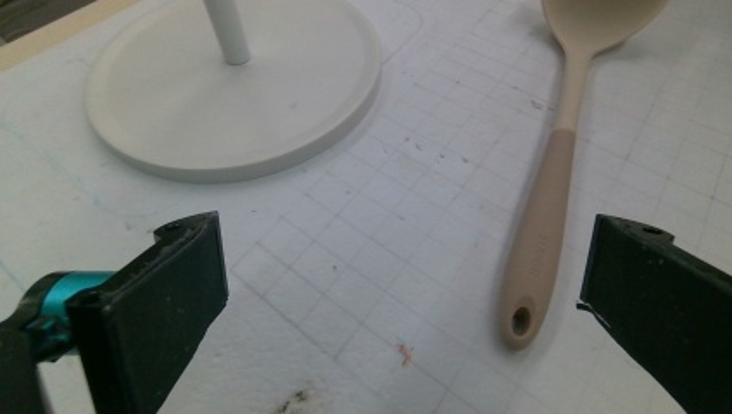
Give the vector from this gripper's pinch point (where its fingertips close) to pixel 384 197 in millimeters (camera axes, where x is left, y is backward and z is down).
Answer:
(-1, -108, -13)

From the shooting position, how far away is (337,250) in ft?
0.667

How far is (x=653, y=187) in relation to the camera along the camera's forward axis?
221 millimetres

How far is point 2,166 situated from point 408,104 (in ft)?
0.881

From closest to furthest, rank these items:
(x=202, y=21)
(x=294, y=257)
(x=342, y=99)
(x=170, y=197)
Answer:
(x=294, y=257)
(x=170, y=197)
(x=342, y=99)
(x=202, y=21)

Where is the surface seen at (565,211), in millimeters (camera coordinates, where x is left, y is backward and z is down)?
(-108, -203, 2)

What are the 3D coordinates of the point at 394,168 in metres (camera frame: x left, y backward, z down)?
(-0.017, -0.232, -0.024)

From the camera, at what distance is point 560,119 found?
0.792ft

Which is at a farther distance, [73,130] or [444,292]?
[73,130]

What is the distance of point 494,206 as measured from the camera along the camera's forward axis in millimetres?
216

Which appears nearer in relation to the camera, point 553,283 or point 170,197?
point 553,283

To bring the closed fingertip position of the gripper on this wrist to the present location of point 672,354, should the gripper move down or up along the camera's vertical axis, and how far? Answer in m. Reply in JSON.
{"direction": "down", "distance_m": 0.021}

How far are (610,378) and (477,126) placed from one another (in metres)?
0.159

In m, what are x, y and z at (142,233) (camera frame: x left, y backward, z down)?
(0.127, -0.211, 0.015)

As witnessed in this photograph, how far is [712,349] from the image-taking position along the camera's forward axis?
6.5 centimetres

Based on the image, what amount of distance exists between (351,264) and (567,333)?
110 mm

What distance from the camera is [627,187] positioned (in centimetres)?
22.1

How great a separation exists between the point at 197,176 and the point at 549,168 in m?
0.207

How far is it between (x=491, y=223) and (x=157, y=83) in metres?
0.243

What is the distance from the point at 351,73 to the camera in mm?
265

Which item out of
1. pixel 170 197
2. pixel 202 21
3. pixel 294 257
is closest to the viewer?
pixel 294 257

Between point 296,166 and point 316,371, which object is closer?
point 316,371

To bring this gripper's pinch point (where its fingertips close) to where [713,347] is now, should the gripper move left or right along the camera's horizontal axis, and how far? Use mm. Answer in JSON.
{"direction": "right", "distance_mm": 51}

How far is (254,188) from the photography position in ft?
0.741

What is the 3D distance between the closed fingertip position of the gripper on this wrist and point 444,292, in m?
0.090

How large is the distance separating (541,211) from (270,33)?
0.772 feet

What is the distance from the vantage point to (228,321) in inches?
7.24
